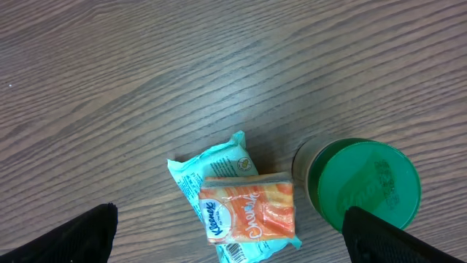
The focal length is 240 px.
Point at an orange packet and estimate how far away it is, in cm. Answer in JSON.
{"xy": [245, 203], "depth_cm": 18.7}
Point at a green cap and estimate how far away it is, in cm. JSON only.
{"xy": [368, 179], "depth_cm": 15.2}
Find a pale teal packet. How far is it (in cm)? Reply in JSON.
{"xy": [224, 161], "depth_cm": 20.8}
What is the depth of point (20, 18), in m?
0.250
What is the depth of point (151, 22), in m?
0.242
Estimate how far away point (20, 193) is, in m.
0.255
